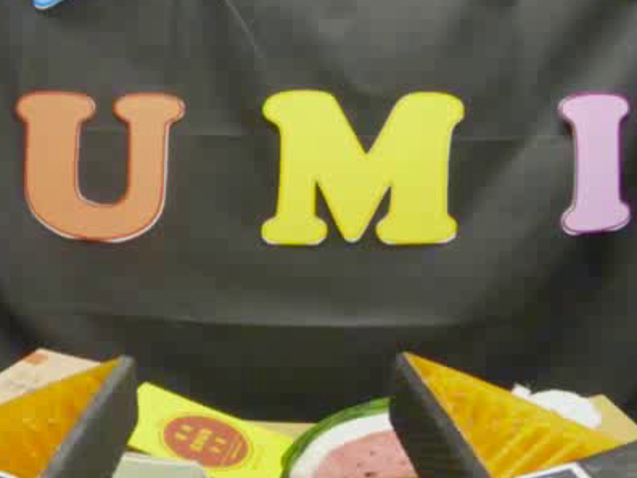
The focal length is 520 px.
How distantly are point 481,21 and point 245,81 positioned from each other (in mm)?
444

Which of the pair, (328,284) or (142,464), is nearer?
(142,464)

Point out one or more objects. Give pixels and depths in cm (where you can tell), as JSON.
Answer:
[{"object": "yellow packet", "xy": [208, 441], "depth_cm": 67.3}, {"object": "watermelon slice toy", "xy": [351, 453], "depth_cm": 65.6}, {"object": "cardboard box", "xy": [23, 380]}]

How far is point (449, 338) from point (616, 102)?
60.8 cm

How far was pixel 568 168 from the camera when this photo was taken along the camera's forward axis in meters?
0.88

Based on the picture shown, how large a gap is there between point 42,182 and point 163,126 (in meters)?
0.26

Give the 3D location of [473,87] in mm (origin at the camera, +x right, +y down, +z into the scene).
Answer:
(277, -292, 845)

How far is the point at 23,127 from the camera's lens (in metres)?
0.82

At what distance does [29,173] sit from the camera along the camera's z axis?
842mm

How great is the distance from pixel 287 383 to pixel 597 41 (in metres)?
0.95

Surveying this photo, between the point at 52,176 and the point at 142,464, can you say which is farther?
the point at 52,176

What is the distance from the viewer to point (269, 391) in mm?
947

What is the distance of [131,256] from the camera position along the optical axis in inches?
34.66

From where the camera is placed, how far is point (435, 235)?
896mm

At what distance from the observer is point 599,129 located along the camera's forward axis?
2.862ft

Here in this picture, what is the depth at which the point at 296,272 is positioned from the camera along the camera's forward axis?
2.949 ft

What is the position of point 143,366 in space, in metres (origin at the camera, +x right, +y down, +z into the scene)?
(-0.320, 0.291, 0.926)
